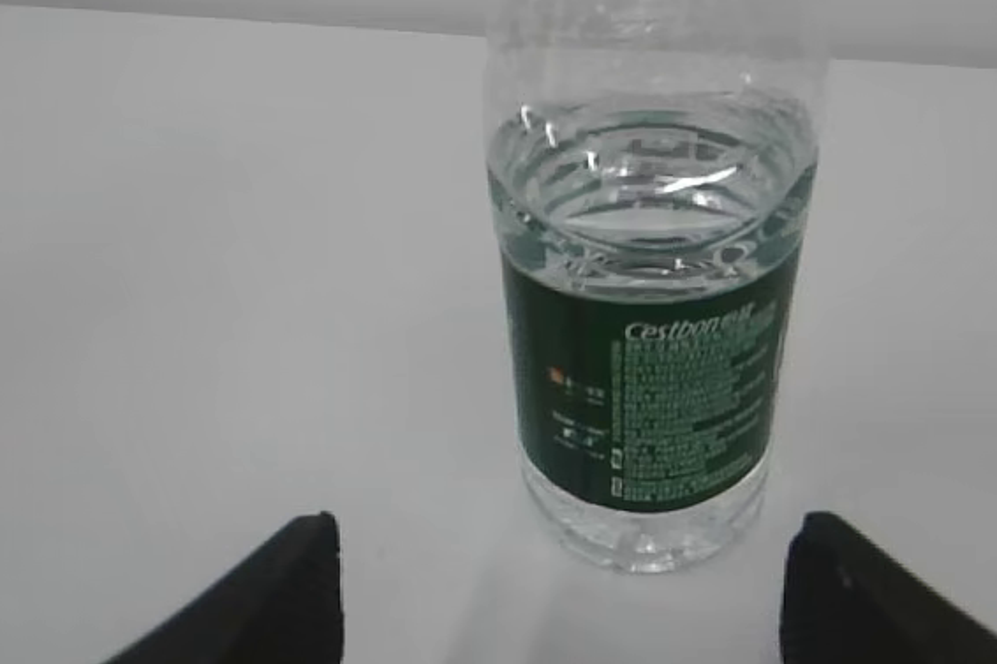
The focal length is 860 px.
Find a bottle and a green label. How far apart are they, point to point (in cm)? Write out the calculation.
Bottle: pixel (643, 192), depth ≈ 14.4 cm
Green label: pixel (643, 398), depth ≈ 16.1 cm
Difference in the image plane ≈ 3.5 cm
Depth difference = 16.1 − 14.4 = 1.7 cm
Straight-line distance = √(difference in the image plane² + depth difference²) = √(3.5² + 1.7²) = 3.9 cm
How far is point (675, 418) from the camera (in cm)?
16.5
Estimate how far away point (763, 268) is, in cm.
15.3
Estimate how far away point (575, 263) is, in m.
0.147
